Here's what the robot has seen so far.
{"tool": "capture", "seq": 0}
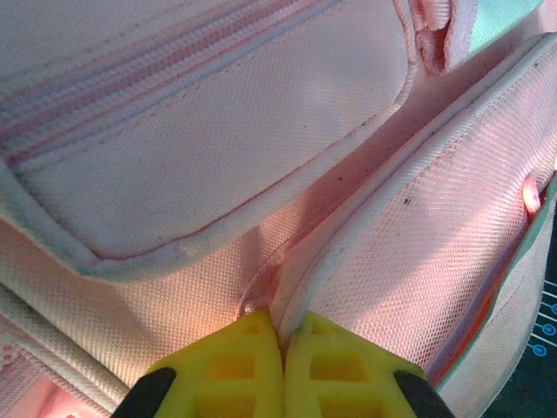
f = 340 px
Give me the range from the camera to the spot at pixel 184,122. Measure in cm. About 7.7 cm.
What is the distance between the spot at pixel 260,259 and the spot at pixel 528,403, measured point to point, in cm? About 65.8 cm.
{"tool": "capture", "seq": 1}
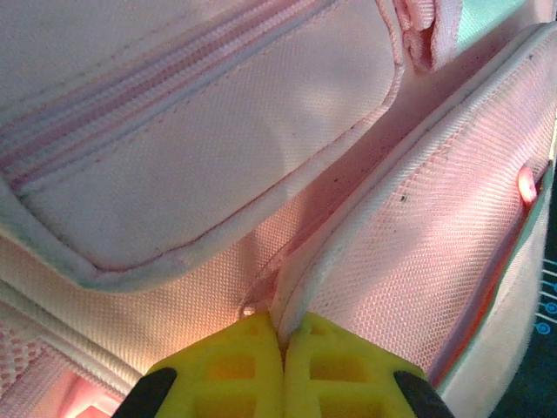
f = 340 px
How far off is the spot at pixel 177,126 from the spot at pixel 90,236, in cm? About 3.1 cm.
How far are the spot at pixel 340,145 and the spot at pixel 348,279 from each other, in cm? About 4.0 cm.
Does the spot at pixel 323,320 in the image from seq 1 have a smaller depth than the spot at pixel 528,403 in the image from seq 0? Yes.
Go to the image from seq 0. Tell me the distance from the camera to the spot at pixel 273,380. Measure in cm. About 6.0 cm.
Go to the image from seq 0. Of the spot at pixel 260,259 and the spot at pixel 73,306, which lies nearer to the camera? The spot at pixel 73,306.
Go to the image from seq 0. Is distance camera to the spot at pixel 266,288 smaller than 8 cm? No.
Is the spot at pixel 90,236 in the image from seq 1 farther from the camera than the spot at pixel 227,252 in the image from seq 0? No.
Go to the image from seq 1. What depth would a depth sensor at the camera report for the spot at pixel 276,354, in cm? About 6.8 cm.
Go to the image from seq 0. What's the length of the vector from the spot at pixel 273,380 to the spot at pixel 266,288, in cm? About 4.0 cm.
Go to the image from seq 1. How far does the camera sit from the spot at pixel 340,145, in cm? About 10.4 cm.
